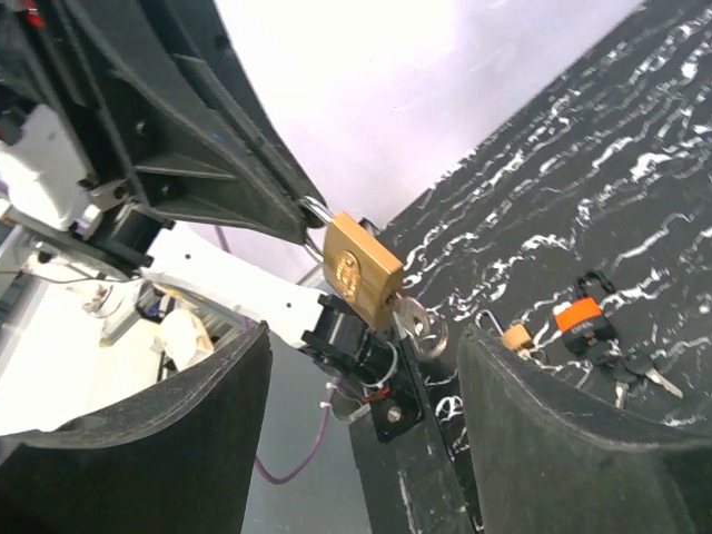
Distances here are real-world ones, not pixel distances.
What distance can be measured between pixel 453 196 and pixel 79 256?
1.678 ft

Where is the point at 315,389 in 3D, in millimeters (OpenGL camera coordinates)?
(-61, -187, -732)

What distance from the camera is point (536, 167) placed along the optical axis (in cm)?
65.2

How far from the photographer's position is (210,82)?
0.613 feet

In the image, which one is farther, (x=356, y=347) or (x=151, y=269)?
(x=356, y=347)

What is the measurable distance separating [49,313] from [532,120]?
2.764m

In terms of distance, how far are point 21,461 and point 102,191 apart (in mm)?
192

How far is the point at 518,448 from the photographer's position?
84 millimetres

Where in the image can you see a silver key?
(418, 323)

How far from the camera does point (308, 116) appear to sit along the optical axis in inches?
29.49

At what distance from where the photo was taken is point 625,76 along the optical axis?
2.056 ft

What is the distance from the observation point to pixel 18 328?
2.455m

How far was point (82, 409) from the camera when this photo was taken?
2447 mm

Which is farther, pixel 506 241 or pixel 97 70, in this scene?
pixel 506 241

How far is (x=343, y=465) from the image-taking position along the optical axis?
611mm

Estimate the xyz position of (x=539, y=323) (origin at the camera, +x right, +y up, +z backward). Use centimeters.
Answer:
(20.1, -6.2, -52.2)

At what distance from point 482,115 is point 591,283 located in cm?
38.8

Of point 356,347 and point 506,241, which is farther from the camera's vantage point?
point 506,241
